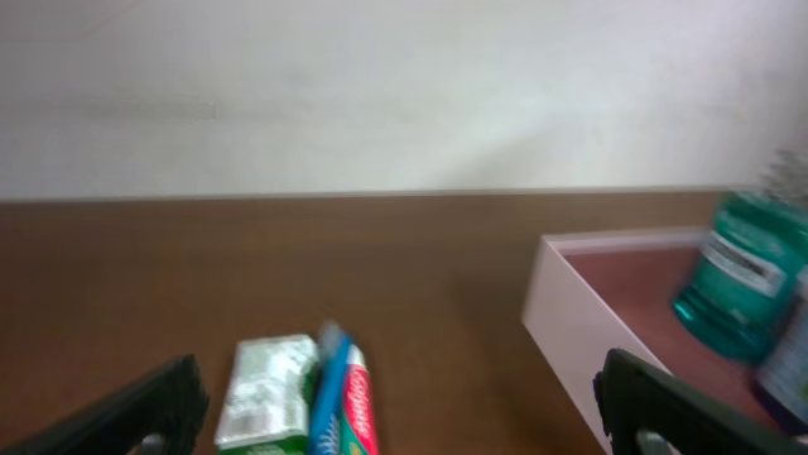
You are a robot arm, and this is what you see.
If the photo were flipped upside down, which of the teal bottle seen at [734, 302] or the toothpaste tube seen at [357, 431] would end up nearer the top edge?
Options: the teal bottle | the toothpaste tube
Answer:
the toothpaste tube
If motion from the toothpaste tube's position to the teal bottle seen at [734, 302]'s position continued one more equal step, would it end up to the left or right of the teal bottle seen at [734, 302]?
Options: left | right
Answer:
right
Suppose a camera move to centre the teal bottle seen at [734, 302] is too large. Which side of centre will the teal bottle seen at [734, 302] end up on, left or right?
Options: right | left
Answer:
left
